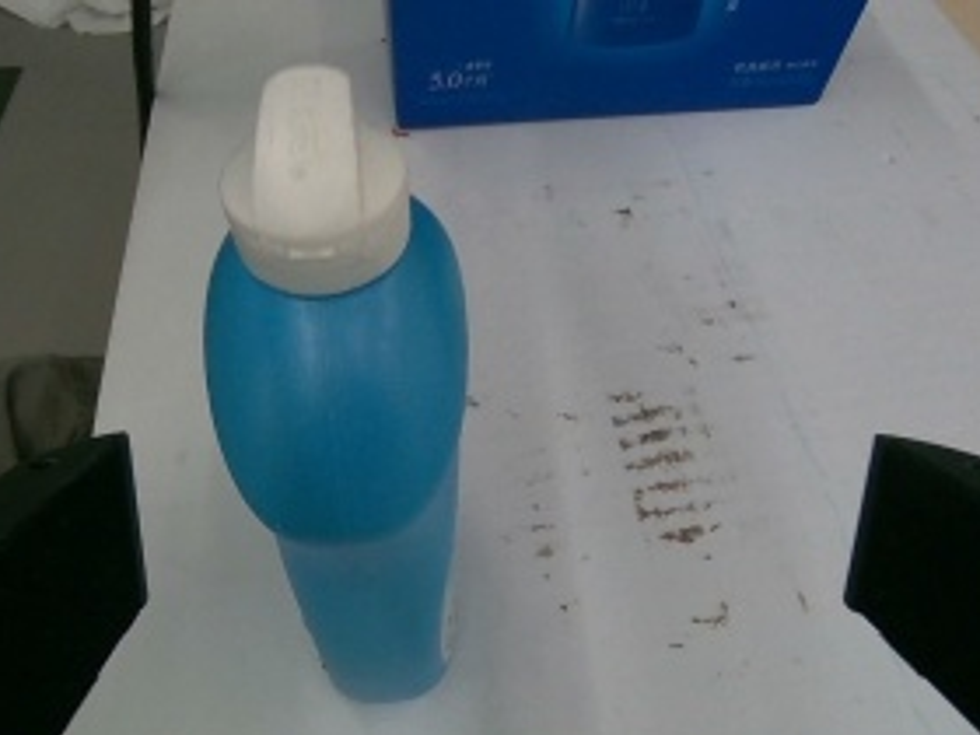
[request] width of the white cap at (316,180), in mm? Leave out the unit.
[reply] 32
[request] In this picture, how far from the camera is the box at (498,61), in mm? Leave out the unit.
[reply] 402
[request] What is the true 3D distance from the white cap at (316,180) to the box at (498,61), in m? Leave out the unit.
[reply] 0.32
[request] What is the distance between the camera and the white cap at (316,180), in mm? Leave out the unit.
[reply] 121
